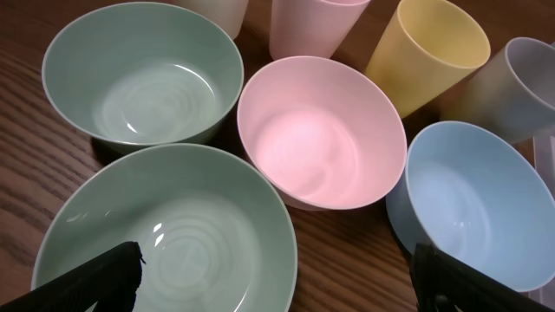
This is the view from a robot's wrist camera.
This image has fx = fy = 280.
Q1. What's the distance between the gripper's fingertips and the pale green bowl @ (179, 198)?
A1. The fingertips are 12 centimeters from the pale green bowl @ (179, 198).

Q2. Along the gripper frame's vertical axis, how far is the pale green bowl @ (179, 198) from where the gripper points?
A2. For the arm to point straight at the pale green bowl @ (179, 198), its up/down shift in the end effector's frame is 4 centimeters down.

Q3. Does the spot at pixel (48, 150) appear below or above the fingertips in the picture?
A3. In the picture, the spot at pixel (48, 150) is above the fingertips.

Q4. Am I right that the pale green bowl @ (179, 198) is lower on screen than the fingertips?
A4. No.

